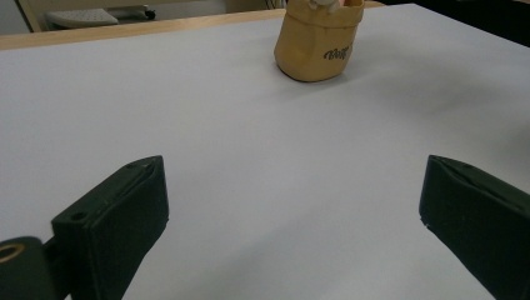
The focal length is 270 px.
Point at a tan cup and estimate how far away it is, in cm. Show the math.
Location: (316, 34)
Edge pixels: (282, 26), (352, 46)
Span in pixels = √((352 − 282)² + (46 − 26)²) = 73 px
Real span ≈ 7.6 cm
Distance from the camera = focal length × real span ÷ span in pixels = 270 × 7.6 ÷ 73 = 28.1 cm
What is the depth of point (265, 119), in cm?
24.1
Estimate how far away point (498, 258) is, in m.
0.064
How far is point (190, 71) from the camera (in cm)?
28.5
